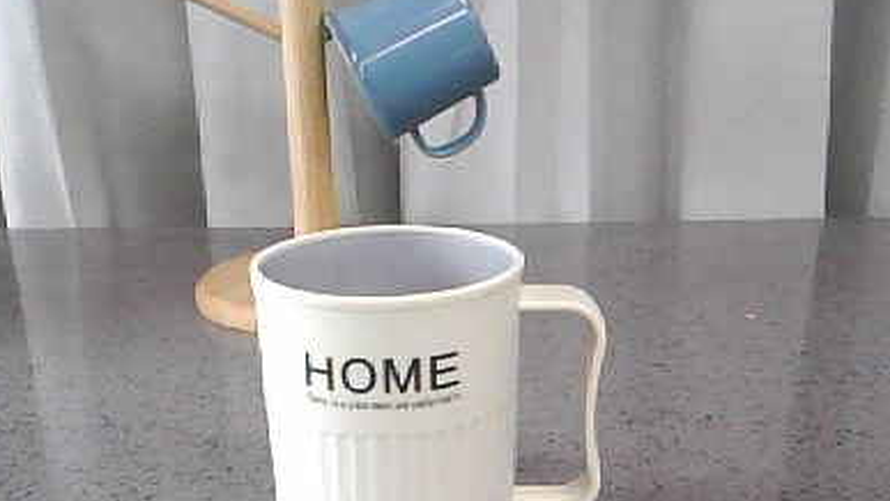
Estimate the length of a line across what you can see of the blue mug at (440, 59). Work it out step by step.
True size ≈ 6.6 cm
Opposite edges: (366, 97), (486, 37)
Size in pixels = sqrt((486 - 366)^2 + (97 - 37)^2) = 134 px
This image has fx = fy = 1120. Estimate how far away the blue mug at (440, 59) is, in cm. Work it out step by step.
Depth = focal length * true size / size in pixels = 1120 * 6.6 / 134 = 55.2 cm
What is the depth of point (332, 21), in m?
0.551
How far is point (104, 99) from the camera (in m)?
0.763
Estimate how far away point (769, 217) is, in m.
0.746
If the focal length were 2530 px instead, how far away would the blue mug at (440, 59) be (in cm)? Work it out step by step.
Depth = focal length * true size / size in pixels = 2530 * 6.6 / 134 = 124.6 cm
